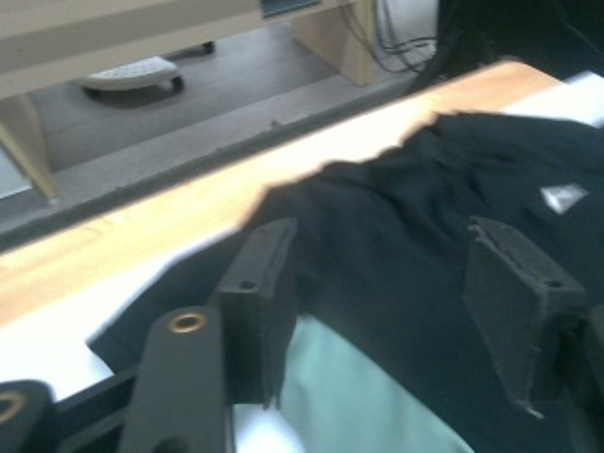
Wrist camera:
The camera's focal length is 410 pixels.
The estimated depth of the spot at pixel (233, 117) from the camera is 154 cm.
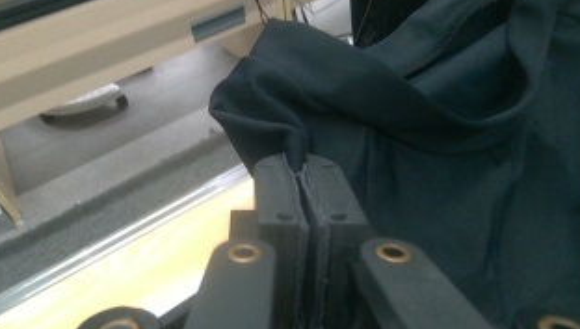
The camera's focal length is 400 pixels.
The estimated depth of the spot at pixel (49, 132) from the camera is 165 cm.
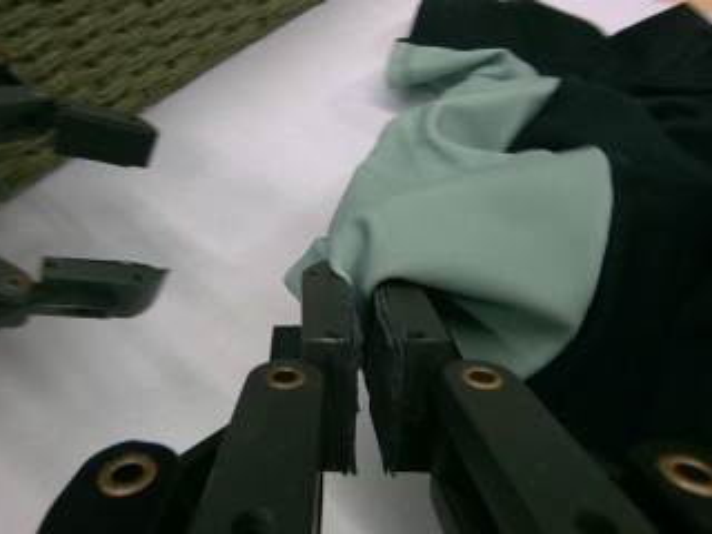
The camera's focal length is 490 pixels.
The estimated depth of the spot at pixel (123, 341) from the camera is 21 cm.
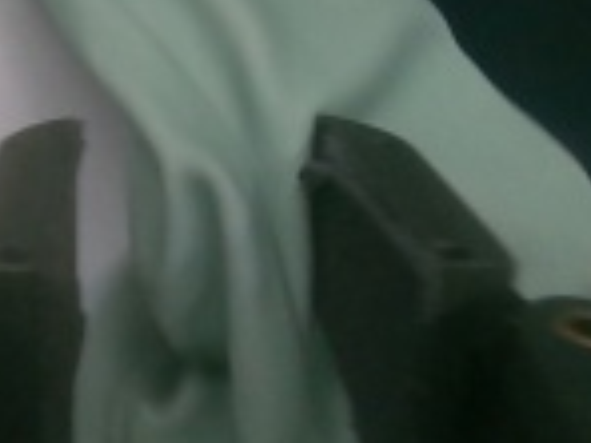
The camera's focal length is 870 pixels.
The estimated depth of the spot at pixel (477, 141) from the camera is 13 cm.
